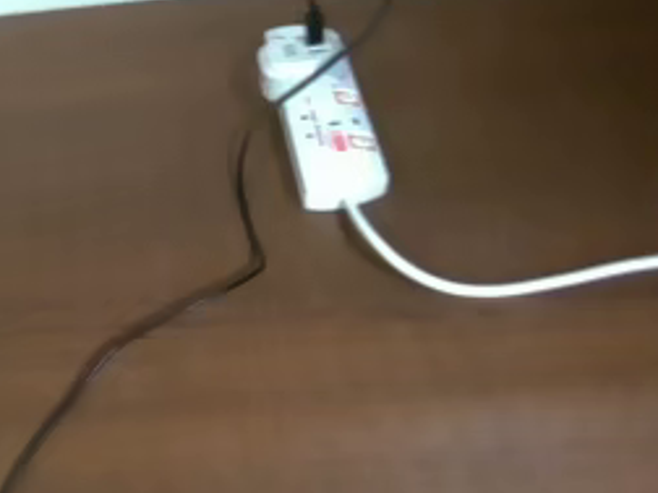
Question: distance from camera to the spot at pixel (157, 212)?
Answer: It's roughly 652 mm from the lens.

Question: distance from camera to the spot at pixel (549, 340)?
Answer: It's roughly 605 mm from the lens.

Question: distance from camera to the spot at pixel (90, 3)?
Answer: It's roughly 827 mm from the lens.

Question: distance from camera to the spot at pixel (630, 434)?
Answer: It's roughly 564 mm from the lens.

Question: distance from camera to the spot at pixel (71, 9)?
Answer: It's roughly 826 mm from the lens.

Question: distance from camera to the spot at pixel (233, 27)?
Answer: It's roughly 818 mm from the lens.

